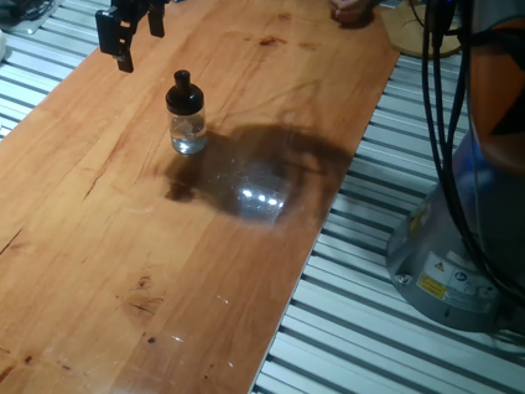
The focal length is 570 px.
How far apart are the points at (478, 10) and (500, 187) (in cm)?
16.8
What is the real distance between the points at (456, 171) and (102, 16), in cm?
47.9
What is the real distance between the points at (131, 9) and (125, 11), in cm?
1.4
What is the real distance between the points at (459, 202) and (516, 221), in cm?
6.2
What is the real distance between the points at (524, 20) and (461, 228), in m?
0.283
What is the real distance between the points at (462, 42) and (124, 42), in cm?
43.0
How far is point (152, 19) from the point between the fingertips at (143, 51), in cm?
5.1
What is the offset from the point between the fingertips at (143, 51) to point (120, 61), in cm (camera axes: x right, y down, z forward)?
-2.4, 2.4, -5.0
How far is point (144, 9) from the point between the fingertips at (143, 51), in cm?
7.2
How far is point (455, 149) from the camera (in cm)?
69.7
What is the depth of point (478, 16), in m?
0.494
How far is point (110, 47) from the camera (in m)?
0.757
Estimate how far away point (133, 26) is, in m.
0.763
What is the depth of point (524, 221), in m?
0.643
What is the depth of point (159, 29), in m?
0.852
